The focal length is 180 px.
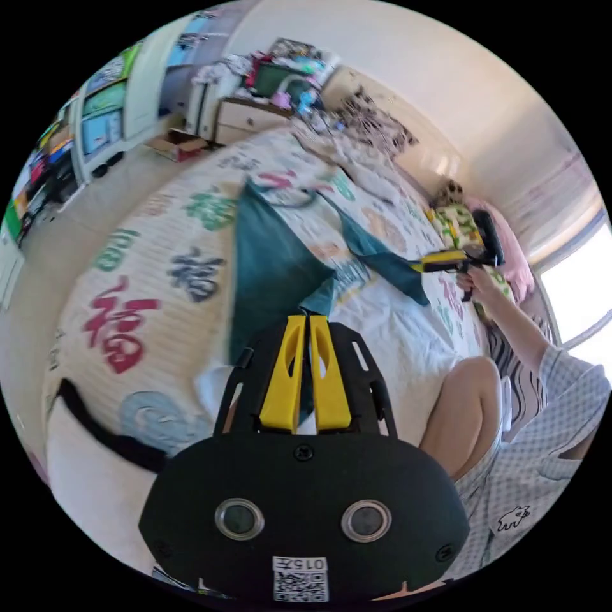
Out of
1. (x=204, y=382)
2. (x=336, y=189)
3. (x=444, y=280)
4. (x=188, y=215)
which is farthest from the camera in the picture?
(x=444, y=280)

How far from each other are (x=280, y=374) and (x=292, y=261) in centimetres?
24.0

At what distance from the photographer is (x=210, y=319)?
21.1 cm

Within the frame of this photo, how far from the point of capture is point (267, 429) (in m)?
0.06

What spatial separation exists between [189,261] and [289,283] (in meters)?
0.16

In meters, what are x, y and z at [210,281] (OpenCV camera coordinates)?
(-0.138, -0.043, 0.228)

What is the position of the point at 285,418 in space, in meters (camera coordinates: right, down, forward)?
(-0.008, 0.041, 0.061)

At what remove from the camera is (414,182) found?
1236mm

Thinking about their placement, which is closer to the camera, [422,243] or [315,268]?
[315,268]

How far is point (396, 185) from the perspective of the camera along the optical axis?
87.4 cm

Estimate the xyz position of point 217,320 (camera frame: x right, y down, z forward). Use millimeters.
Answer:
(-116, 12, 214)

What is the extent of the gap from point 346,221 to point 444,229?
0.96m

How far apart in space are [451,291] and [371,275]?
0.52 metres

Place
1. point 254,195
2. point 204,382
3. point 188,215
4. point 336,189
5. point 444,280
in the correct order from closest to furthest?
point 204,382
point 188,215
point 254,195
point 336,189
point 444,280

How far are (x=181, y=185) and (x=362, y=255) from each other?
16.95 inches

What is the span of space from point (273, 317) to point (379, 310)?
21.7 centimetres

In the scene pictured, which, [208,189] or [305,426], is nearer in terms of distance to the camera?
[305,426]

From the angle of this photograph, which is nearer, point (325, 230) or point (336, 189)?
point (325, 230)

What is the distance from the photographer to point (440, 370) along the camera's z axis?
37.3 centimetres

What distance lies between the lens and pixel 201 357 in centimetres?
19.0

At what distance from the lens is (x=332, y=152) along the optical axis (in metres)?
0.56

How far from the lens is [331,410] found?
0.06 meters

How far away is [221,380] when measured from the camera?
19.1cm
